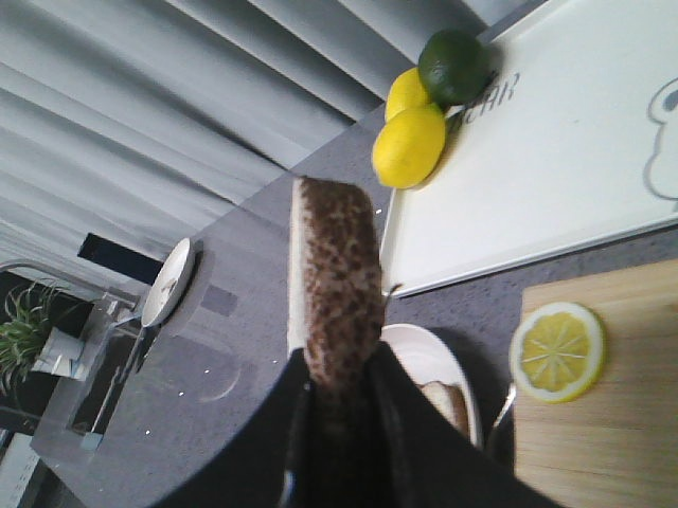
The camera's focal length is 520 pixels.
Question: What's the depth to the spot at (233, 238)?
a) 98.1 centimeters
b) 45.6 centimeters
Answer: a

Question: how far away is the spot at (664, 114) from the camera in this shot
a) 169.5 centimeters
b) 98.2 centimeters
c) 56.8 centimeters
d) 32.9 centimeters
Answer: d

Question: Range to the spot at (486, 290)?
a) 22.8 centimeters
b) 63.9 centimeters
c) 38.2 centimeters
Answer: c

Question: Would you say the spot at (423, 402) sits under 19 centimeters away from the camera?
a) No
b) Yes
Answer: b

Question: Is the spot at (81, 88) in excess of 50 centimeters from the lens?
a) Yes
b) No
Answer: a

